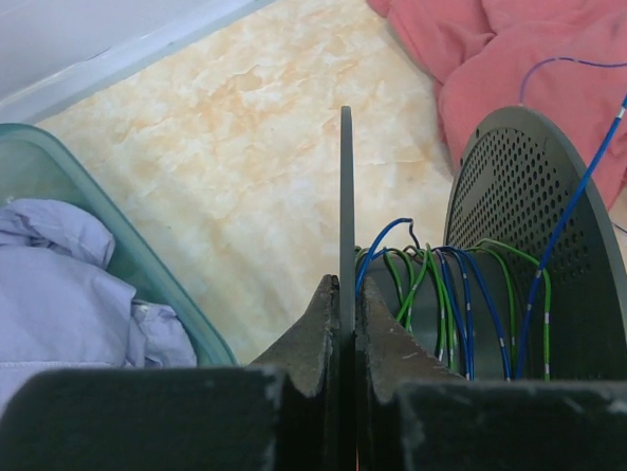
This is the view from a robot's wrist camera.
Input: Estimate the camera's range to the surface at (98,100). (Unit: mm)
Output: ~507 mm
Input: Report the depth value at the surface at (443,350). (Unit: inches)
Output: ~5.9 in
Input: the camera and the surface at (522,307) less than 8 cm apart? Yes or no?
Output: no
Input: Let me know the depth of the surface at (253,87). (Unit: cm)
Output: ~47.9 cm
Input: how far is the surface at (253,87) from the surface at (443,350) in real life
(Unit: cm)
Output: ~39.6 cm
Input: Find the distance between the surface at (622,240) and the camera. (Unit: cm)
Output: ~37.1 cm
